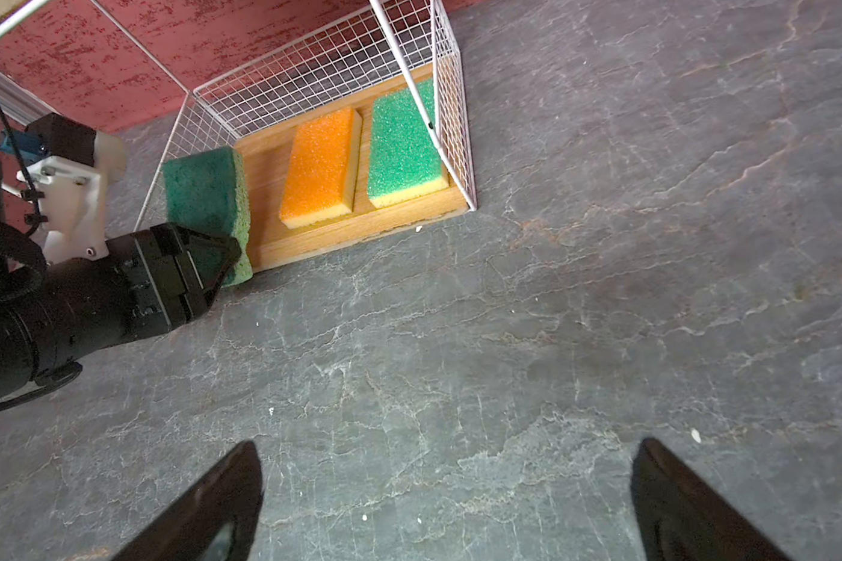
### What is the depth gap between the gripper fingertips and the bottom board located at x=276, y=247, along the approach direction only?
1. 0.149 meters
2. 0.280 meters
2. 0.280 meters

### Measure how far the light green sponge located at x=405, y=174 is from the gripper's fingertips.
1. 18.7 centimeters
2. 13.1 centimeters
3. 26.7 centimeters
3. 26.7 centimeters

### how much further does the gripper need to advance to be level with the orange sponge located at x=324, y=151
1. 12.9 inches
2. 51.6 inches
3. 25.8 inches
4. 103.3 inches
1. 12.9 inches

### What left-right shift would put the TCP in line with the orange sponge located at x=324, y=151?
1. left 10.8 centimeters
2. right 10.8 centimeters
1. left 10.8 centimeters

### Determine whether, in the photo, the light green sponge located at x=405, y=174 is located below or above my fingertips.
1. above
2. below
1. above

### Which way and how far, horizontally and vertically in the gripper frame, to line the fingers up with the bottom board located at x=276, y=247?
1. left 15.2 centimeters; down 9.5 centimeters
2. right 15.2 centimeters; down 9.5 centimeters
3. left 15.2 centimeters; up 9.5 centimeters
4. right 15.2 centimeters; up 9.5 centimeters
1. left 15.2 centimeters; down 9.5 centimeters

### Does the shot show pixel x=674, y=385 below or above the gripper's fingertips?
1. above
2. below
1. above

